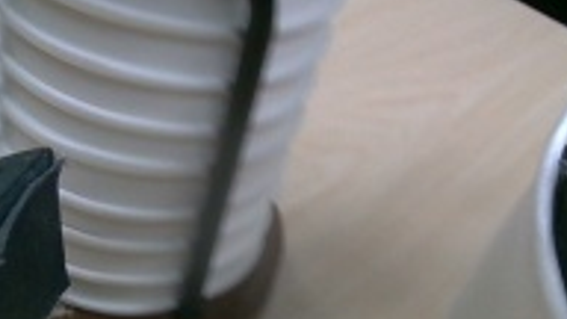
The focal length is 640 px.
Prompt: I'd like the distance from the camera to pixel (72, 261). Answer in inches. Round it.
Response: 7 in

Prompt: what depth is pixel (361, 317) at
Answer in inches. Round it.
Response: 9 in

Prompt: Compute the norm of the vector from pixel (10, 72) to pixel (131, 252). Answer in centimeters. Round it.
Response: 5 cm

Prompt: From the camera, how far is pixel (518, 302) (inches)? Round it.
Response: 4 in

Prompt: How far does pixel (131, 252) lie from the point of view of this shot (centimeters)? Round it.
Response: 16 cm

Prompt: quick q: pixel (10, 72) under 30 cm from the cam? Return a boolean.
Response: true

